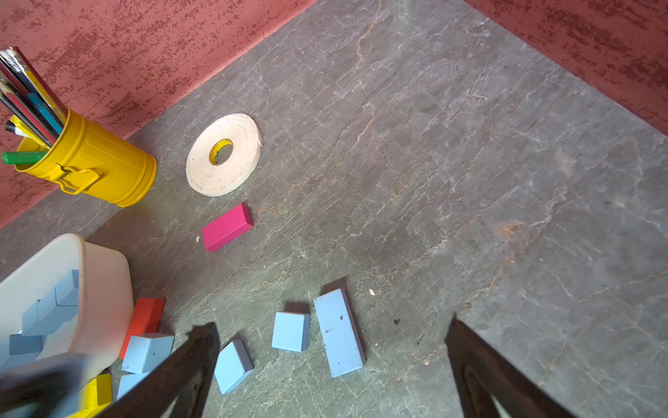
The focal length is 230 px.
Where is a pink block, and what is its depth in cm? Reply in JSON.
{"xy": [227, 227], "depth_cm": 28.1}
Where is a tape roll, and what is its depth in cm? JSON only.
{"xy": [223, 176], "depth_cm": 31.8}
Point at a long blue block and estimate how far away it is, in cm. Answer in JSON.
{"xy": [338, 333], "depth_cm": 20.3}
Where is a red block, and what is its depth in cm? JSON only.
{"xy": [145, 321], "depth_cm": 27.1}
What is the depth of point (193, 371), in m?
0.08
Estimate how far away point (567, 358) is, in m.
0.17
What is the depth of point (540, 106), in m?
0.23
